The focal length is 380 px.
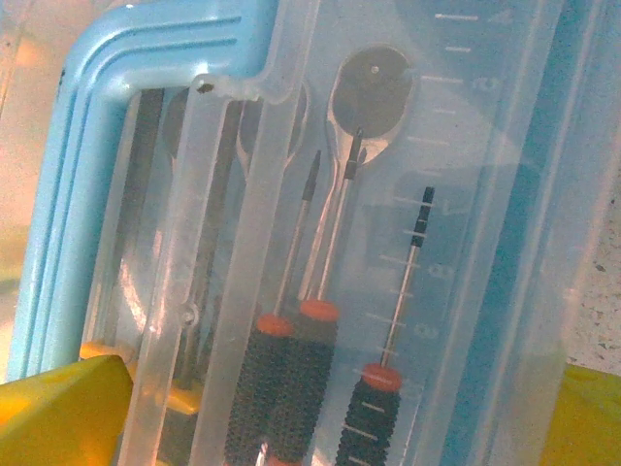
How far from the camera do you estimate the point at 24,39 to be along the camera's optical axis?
24.9 centimetres

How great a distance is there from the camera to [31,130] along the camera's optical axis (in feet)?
0.81

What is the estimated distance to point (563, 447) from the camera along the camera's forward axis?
7.4 centimetres

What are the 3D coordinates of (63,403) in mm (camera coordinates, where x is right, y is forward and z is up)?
(-47, 71, -32)

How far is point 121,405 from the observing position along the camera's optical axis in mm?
91

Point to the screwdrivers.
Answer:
(291, 379)

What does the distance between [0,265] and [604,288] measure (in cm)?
34.7

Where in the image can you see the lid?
(485, 175)

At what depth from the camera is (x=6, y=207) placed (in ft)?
0.83

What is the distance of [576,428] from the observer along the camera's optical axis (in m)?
0.07

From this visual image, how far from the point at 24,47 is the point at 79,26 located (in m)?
0.04

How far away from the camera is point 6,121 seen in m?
0.25

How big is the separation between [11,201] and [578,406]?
0.32 metres

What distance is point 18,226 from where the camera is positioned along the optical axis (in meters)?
0.25

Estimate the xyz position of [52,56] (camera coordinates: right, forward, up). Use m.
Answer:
(-0.167, 0.243, 0.116)
